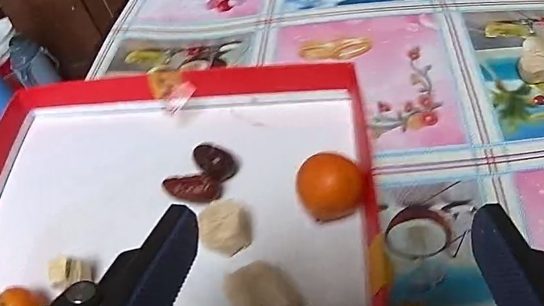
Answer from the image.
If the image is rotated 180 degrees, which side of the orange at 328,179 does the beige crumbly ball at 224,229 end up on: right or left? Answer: right
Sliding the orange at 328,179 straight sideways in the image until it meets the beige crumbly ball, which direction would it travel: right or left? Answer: left
